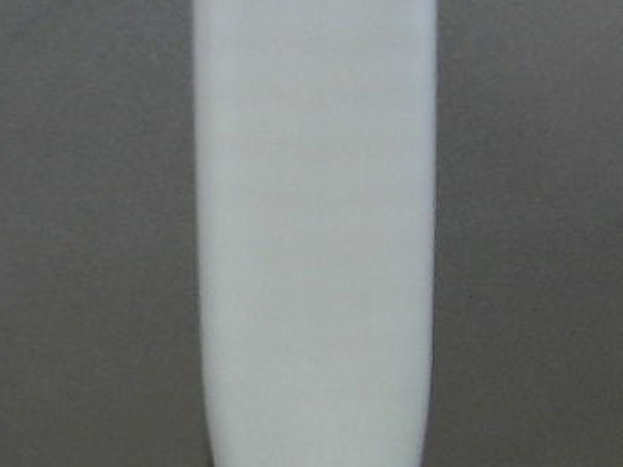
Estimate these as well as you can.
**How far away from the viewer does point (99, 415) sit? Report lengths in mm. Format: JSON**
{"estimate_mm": 192}

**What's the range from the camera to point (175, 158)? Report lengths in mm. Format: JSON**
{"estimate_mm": 192}

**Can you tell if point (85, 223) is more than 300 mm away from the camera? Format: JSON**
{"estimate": false}

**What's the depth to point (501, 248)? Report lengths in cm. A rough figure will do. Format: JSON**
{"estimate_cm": 20}

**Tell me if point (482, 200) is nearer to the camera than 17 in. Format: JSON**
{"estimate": true}

